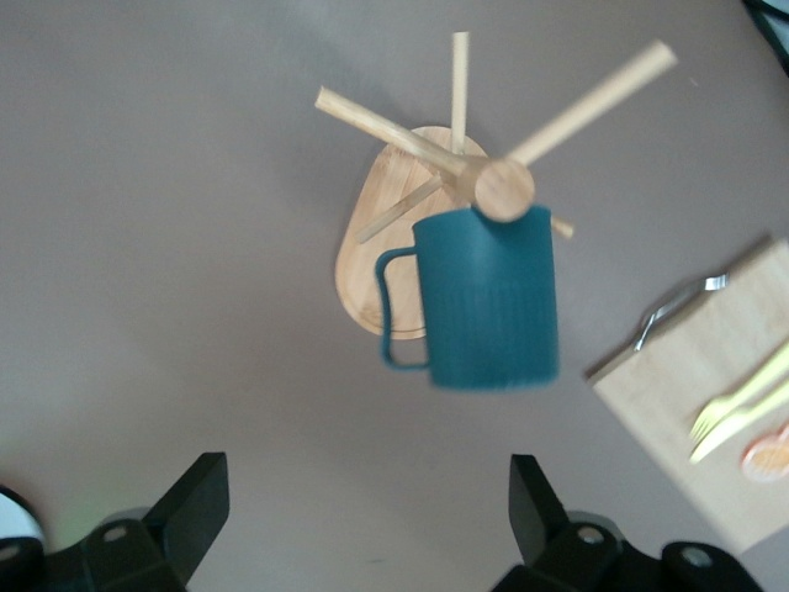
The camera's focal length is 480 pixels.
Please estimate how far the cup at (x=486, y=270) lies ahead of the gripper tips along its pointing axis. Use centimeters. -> 8.6
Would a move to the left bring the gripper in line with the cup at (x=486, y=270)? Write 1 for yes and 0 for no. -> 0
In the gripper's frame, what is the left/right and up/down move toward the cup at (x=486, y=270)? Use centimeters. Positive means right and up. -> (5.5, 7.0)
